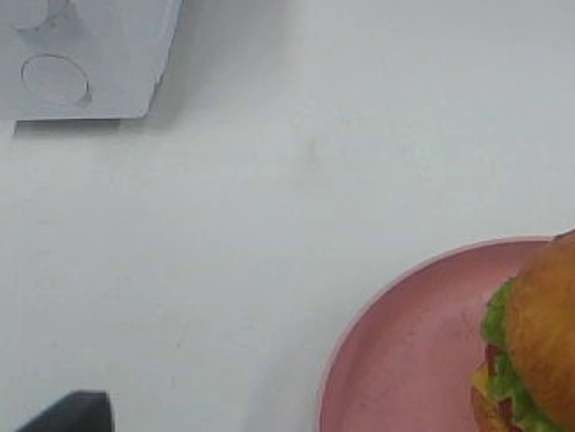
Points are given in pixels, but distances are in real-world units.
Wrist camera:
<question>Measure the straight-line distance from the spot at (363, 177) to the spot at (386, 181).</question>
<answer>1.4 centimetres.</answer>
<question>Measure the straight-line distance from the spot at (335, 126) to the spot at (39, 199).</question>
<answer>17.5 centimetres.</answer>
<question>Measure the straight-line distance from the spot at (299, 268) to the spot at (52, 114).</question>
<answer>18.3 centimetres.</answer>
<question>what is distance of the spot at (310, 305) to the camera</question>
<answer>44.7 centimetres.</answer>
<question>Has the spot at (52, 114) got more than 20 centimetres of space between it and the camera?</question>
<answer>Yes.</answer>
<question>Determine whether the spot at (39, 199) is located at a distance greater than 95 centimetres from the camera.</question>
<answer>No.</answer>
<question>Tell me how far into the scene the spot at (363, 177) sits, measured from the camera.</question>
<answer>50.7 centimetres.</answer>
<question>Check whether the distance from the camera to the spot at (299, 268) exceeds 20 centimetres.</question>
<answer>Yes.</answer>
